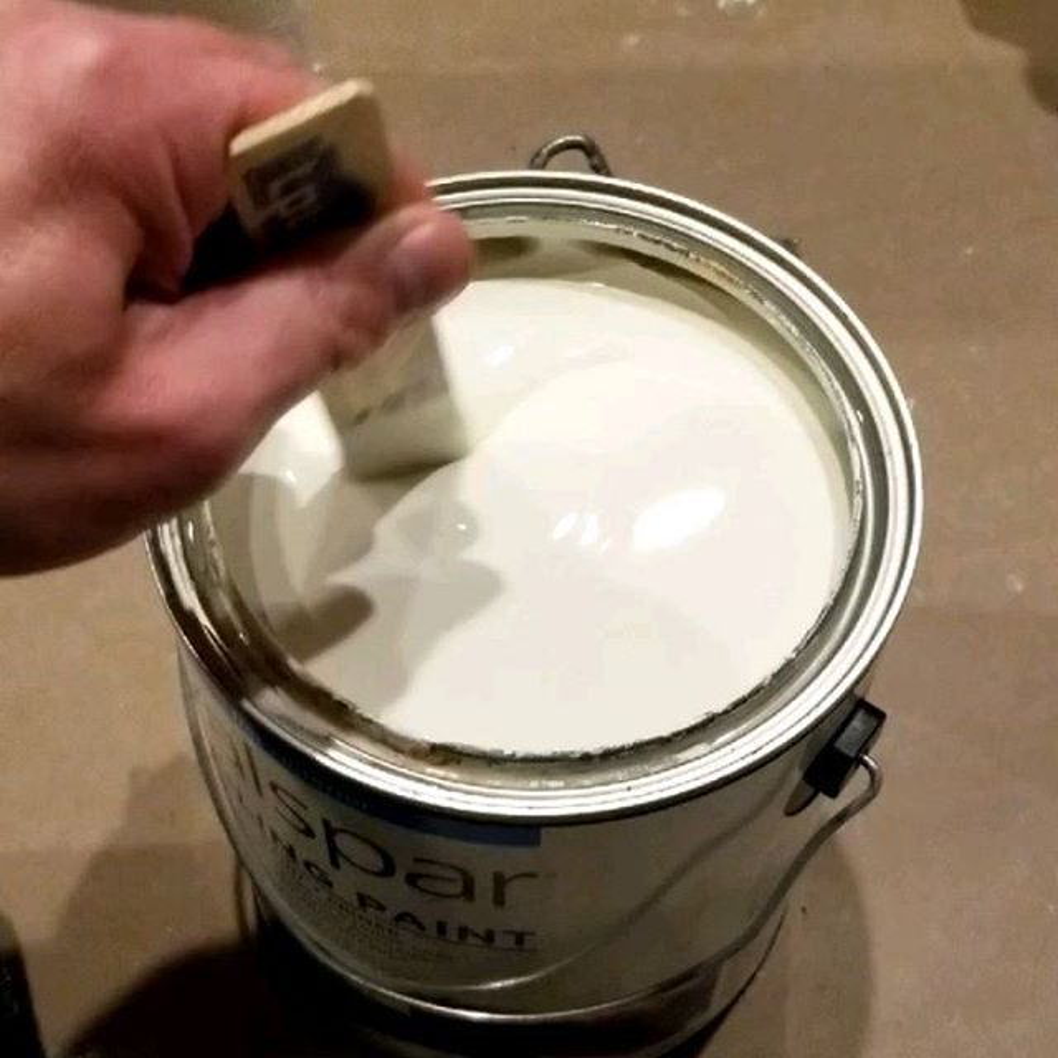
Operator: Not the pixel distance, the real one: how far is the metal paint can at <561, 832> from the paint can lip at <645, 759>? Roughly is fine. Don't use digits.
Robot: one inch
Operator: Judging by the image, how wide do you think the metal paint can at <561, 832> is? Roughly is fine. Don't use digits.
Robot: six inches
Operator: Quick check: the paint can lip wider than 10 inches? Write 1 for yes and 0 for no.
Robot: 0
